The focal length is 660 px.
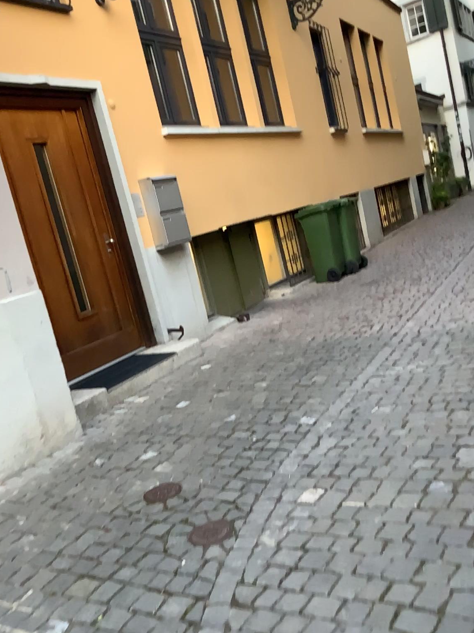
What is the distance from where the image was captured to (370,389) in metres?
4.11

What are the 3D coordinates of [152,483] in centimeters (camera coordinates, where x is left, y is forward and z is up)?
(43, 339, -85)

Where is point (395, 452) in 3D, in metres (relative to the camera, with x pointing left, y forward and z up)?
(-0.75, 3.10, -0.64)

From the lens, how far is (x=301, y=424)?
3820 mm

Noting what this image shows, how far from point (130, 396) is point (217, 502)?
211 centimetres

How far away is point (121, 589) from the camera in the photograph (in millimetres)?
2493

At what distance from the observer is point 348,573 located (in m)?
2.25

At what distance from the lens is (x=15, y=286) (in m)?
4.02

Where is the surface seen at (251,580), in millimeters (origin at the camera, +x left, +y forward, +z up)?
(-55, 2369, -939)

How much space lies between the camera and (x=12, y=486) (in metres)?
3.67

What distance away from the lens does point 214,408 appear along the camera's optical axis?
14.5 feet

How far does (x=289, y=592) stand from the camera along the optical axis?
224 cm

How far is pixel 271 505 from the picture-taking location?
2.91 metres

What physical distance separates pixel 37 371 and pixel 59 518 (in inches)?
46.1
